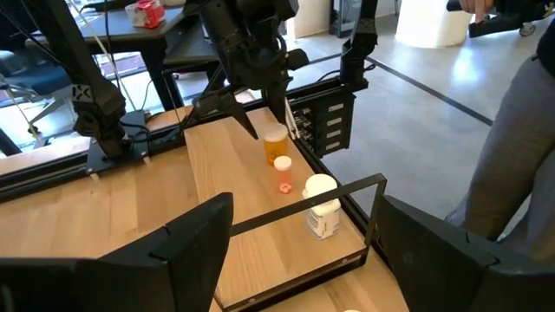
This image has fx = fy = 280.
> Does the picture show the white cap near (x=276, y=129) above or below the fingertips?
above
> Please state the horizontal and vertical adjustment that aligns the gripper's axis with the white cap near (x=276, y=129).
left: 18 mm / down: 62 mm
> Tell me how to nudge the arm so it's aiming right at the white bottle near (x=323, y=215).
right: 43 mm / down: 133 mm
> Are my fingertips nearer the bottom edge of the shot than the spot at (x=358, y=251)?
no
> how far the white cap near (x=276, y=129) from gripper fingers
around 378 mm
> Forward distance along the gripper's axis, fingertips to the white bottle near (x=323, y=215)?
around 212 mm
